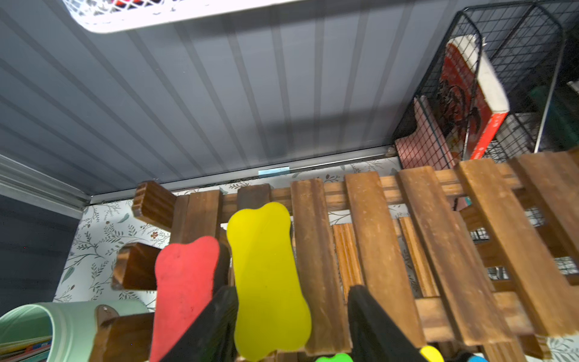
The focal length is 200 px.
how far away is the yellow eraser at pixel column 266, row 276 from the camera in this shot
Maybe 10.9 cm.

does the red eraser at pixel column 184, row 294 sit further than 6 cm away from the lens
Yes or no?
yes

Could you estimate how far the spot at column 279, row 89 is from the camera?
That's 33.4 cm.

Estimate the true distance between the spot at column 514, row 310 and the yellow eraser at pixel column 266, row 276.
Around 14.1 cm.

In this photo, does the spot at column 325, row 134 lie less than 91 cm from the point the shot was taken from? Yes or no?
yes

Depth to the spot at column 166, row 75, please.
Approximately 29.6 cm.

